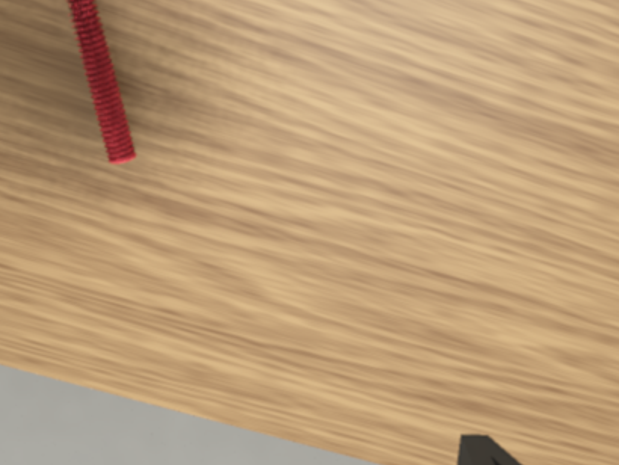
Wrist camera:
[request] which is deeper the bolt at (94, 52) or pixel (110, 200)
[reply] pixel (110, 200)
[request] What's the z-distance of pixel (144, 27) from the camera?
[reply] 13.7 inches
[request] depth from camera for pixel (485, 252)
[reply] 16.3 inches
